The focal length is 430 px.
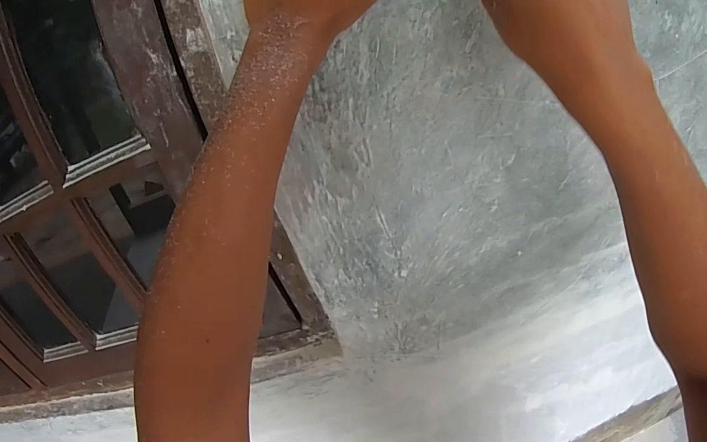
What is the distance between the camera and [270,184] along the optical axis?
0.838 ft

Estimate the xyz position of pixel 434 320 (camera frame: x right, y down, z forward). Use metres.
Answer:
(0.098, 0.124, 0.517)

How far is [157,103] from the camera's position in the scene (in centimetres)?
34.1

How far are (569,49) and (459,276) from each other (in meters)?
0.332

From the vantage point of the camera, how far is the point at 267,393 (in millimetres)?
557

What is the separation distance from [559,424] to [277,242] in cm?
86.4

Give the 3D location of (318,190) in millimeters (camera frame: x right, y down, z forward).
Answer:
(-31, -27, 380)

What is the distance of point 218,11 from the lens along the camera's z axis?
27.5 centimetres

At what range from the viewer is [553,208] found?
432mm

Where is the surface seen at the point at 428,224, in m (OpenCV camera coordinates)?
(0.074, 0.003, 0.421)

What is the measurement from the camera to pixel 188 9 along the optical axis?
29.5 centimetres

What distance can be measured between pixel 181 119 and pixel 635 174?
1.151 ft

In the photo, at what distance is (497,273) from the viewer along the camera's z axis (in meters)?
0.481

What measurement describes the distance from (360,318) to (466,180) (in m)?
0.206

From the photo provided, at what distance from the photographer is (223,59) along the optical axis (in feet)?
0.981

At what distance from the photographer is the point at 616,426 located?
1.065 meters
